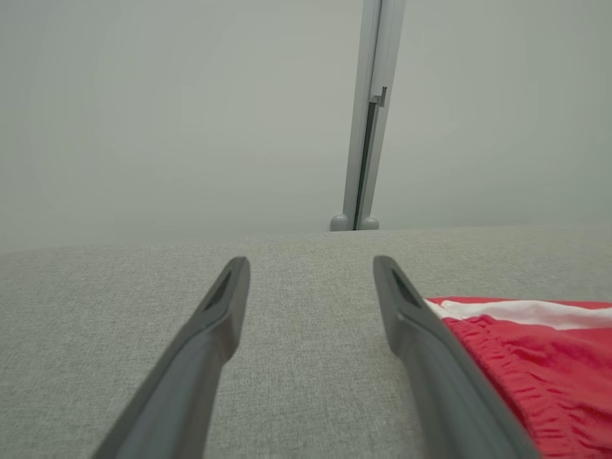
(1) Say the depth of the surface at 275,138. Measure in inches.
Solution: The depth is 24.3 in.
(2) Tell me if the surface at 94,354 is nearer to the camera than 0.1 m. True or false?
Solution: False
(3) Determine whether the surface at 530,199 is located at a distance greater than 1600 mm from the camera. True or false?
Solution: False
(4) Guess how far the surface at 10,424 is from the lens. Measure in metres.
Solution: Approximately 0.164 m.
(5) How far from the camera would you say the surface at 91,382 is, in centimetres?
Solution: Somewhere near 18.7 cm.
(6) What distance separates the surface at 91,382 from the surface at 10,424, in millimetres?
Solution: roughly 42 mm
